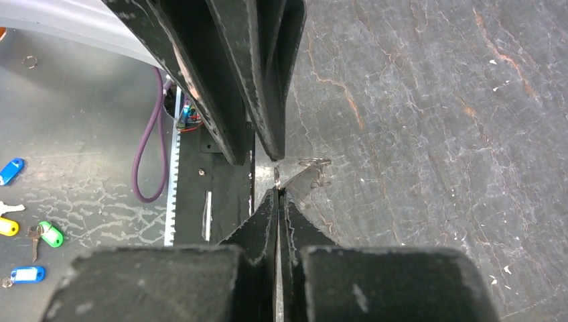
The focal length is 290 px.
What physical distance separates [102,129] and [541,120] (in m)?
0.681

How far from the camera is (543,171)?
41.7cm

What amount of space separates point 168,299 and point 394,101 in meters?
0.474

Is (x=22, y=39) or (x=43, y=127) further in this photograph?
(x=22, y=39)

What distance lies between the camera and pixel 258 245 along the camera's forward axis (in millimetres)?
78

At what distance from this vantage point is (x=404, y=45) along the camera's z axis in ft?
1.546

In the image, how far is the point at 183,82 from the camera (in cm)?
11.7

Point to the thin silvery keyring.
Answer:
(315, 164)

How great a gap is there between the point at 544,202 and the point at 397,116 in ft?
0.774

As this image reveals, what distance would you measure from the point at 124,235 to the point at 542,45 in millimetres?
711

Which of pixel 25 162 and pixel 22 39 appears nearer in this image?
pixel 25 162

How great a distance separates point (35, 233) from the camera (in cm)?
43.0

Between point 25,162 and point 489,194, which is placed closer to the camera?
point 489,194

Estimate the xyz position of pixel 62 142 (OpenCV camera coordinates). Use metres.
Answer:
(-0.354, -0.031, 0.462)

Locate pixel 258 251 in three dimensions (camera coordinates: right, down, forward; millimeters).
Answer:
(-6, 23, 73)

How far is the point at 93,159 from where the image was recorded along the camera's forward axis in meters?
0.453

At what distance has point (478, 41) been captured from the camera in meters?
0.466

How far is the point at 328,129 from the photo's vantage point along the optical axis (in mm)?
448
